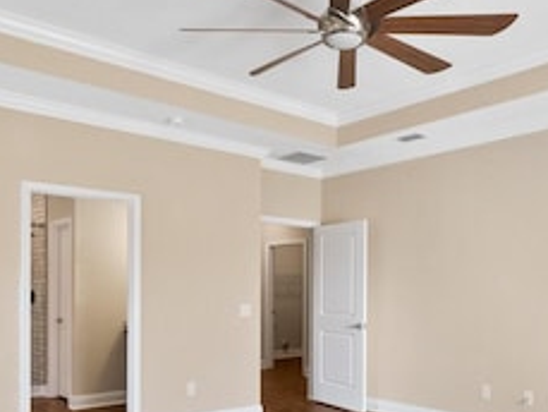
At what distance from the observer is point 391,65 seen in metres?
4.44

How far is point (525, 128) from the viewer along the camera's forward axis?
192 inches

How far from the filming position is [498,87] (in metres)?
4.46

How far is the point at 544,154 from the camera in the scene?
4743mm

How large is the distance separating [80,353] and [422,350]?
363cm

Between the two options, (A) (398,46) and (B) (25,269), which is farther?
(B) (25,269)

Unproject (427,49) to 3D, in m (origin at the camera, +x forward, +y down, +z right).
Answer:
(4.21, -1.06, 1.11)

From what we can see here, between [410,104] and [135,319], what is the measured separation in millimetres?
3022

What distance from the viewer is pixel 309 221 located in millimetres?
6815

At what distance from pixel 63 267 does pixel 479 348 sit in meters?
4.61

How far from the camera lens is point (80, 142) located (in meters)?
5.01

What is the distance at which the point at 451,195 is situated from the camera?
5460 mm

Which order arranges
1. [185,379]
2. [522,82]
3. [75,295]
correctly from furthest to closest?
[75,295] → [185,379] → [522,82]

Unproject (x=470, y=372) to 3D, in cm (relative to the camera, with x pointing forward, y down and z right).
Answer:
(502, 154, 182)

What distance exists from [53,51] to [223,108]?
131 cm

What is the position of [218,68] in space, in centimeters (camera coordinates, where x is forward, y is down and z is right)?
(466, -98, -37)

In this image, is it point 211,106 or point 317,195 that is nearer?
point 211,106

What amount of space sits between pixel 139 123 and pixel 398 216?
2.62 m

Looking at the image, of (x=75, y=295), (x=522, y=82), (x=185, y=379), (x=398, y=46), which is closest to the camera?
(x=398, y=46)

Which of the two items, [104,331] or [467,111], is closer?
[467,111]

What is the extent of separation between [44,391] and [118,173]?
3.29 m

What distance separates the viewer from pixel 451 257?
5373 mm

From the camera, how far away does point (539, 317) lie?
457 centimetres
